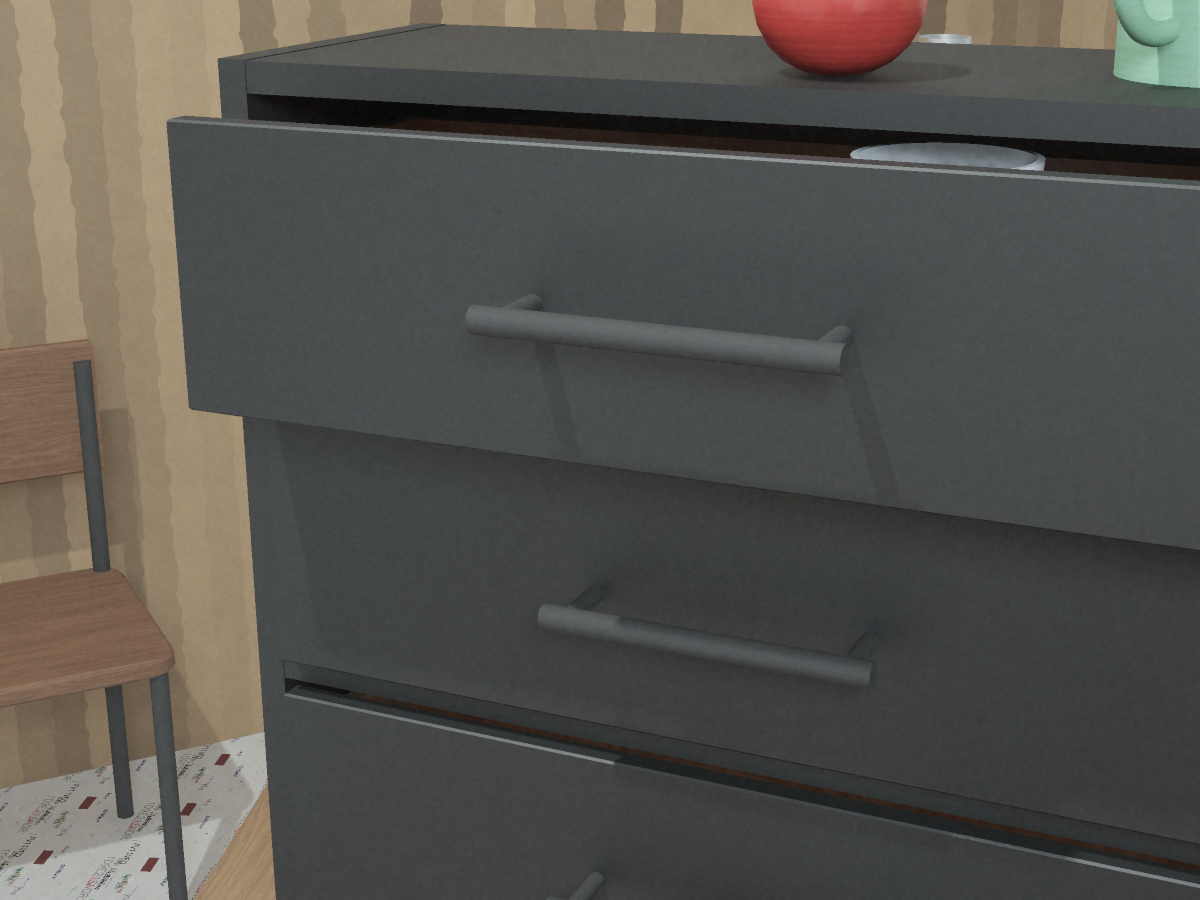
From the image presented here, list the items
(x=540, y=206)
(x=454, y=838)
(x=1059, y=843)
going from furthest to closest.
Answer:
(x=454, y=838) > (x=1059, y=843) > (x=540, y=206)

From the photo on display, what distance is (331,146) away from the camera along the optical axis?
70.6 centimetres

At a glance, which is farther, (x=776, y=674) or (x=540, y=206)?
(x=776, y=674)

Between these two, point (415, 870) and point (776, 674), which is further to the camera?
point (415, 870)

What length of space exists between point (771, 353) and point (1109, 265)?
11.4 cm

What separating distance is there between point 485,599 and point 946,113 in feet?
0.958

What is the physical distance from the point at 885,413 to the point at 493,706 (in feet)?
0.903

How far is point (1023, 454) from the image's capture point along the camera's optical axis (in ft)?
2.058

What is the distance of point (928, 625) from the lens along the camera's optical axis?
72.0 cm

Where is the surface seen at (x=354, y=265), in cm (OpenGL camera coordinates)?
(-9.6, 7.2, -71.7)

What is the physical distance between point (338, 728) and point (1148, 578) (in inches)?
15.10

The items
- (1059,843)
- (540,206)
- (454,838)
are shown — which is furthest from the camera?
(454,838)

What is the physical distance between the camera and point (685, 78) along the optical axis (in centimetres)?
72.2

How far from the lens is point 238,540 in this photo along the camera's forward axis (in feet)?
10.976

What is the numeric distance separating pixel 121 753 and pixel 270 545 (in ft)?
7.922

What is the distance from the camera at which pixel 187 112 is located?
308.6 cm

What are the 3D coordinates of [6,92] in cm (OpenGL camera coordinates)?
(-95.7, 57.6, -294.7)

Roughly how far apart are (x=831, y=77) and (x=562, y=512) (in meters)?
0.211

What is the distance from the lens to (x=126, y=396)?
10.420 feet

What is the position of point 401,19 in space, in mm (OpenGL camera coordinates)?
(-348, 756, -3209)

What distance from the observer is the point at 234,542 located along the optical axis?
3343mm

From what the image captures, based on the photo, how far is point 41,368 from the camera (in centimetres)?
290.1
